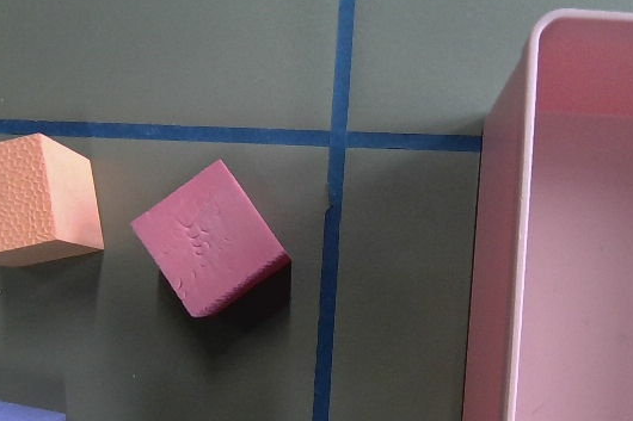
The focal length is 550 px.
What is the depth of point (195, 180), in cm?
29.3
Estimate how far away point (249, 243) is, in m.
0.29
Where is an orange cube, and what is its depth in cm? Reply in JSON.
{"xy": [22, 205], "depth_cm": 29.9}
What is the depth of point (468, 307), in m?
0.33
